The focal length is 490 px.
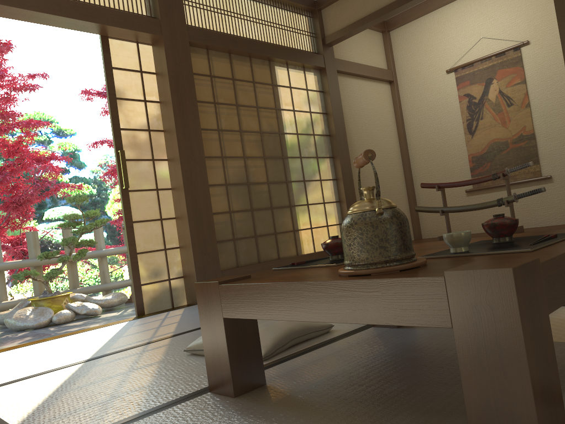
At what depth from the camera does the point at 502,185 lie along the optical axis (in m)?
5.54

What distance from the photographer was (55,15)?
3.47m

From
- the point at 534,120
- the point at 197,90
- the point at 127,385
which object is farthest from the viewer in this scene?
the point at 534,120

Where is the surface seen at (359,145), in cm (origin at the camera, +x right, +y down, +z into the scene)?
(91, -79, 582)

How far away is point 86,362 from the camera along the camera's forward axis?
7.48 feet

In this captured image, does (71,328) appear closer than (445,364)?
No

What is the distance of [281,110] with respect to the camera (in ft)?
16.5

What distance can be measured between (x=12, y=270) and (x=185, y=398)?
6.43 metres

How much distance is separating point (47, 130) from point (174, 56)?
651 cm

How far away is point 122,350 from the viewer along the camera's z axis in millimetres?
2461

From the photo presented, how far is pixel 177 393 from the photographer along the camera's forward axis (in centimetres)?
159

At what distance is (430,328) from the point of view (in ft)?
6.47

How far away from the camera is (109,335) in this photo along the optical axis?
9.84ft

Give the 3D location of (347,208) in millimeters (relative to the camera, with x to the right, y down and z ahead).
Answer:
(715, -37, 5402)

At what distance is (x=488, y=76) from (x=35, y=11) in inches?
182

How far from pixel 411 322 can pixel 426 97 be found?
5653mm

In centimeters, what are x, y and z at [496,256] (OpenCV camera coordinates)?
(50, 10, 114)

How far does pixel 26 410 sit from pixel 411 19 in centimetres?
602

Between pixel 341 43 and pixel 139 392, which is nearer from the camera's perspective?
pixel 139 392

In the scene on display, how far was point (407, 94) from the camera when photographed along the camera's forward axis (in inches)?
251

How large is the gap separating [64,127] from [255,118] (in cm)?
641

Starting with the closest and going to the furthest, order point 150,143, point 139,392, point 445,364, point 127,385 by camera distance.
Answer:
point 445,364
point 139,392
point 127,385
point 150,143

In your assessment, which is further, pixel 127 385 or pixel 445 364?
pixel 127 385
